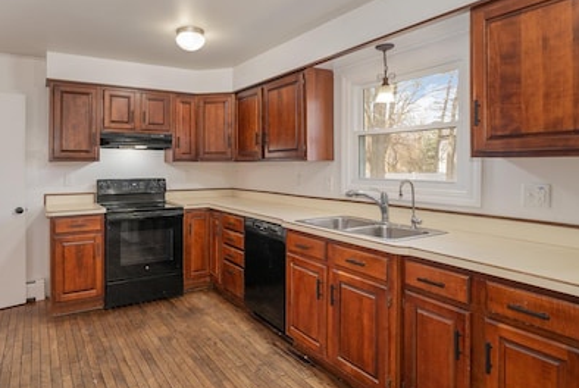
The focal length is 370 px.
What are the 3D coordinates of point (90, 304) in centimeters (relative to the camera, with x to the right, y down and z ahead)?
(-192, 106, 337)

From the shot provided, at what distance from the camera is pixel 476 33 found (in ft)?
6.91

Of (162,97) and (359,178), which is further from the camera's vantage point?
(162,97)

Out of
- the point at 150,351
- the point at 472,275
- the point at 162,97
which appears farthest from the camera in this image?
the point at 162,97

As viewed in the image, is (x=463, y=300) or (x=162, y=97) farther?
(x=162, y=97)

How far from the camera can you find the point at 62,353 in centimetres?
260

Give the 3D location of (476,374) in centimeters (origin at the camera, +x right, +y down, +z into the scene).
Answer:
(81, 81, 187)

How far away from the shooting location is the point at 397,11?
8.19ft

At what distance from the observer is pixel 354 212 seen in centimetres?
327

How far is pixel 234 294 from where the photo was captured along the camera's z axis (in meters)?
3.70

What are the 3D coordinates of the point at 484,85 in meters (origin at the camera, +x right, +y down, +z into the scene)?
(0.98, -0.56, 2.09)

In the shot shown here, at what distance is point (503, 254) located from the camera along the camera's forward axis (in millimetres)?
1947

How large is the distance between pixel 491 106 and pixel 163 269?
310cm

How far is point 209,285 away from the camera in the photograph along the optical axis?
164 inches

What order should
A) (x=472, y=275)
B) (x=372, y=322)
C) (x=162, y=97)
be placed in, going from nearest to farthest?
(x=472, y=275) → (x=372, y=322) → (x=162, y=97)

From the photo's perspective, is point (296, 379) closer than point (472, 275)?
No

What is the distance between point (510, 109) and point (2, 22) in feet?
11.6

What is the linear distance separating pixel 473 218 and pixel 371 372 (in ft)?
3.67

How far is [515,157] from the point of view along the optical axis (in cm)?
216

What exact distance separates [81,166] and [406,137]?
3248 millimetres

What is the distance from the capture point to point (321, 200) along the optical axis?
3.60 metres

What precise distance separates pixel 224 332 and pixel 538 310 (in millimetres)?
2215

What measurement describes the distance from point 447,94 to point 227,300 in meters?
2.72
